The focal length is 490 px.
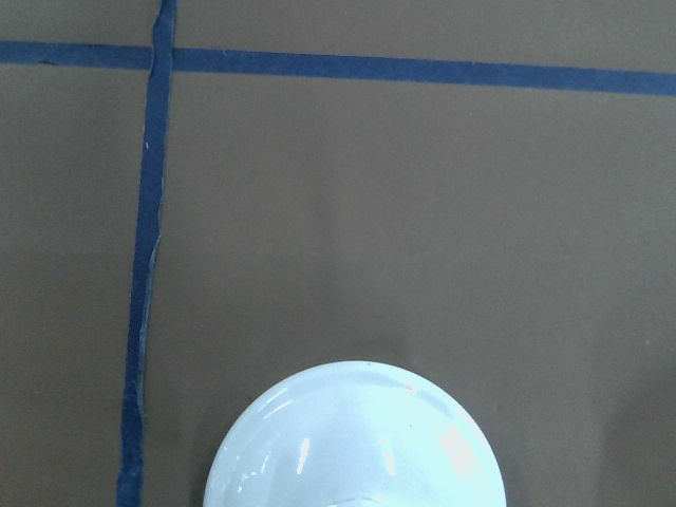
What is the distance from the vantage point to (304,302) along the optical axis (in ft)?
0.64

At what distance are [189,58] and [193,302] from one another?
10.1 centimetres

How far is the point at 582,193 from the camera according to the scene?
202 mm

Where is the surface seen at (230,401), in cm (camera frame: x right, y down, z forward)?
(-4.2, 5.7, 19.2)

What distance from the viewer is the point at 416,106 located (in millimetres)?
203

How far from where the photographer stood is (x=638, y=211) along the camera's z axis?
7.94 inches

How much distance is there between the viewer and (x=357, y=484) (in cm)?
18.3

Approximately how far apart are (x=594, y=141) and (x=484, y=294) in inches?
3.12

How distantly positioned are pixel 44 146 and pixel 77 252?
4.6 centimetres

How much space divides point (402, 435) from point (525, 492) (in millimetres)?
55

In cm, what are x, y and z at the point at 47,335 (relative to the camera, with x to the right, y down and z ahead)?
(-11.5, 3.2, 19.4)

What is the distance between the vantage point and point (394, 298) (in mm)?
197

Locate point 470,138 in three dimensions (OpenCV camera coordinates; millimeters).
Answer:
(55, -48, 203)

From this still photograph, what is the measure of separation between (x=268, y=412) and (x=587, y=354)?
0.13 metres

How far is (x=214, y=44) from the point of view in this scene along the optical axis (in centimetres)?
20.4

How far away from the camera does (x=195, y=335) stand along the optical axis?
19.4 cm

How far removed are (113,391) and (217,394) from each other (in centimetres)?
4.1

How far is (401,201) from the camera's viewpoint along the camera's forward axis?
0.20m
